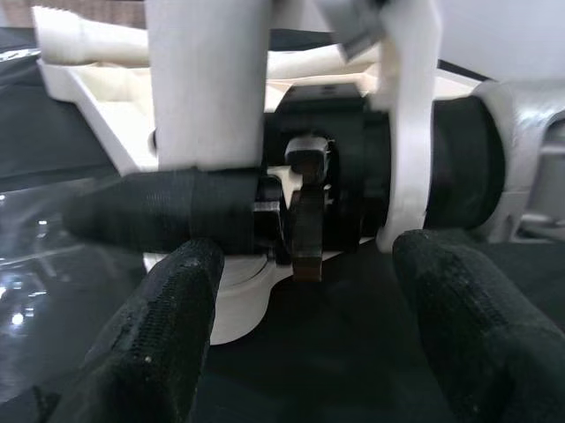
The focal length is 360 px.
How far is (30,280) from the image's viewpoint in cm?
19.3

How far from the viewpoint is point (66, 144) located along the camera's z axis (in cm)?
31.1

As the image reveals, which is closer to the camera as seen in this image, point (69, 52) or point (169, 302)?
point (169, 302)

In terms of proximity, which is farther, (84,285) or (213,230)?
(84,285)

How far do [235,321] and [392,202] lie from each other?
0.292ft

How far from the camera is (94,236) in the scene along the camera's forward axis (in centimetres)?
11.1

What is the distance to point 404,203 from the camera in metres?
0.106

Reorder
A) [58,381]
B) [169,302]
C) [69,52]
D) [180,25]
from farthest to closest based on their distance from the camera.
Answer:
[69,52] → [58,381] → [180,25] → [169,302]

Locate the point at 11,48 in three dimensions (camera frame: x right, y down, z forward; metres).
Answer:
(-0.366, -0.221, 0.476)

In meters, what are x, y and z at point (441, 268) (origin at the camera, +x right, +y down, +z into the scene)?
(0.033, 0.012, 0.075)

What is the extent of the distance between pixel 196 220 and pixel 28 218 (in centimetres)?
19.7

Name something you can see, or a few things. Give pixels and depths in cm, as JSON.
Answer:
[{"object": "leg", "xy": [207, 87], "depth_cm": 10.0}]

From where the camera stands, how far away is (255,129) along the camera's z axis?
0.109 m

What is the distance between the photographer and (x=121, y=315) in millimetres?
66

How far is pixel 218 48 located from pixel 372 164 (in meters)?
0.054

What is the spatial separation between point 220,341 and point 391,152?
0.112 m

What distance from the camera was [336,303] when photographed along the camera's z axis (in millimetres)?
198

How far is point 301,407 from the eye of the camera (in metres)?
0.150
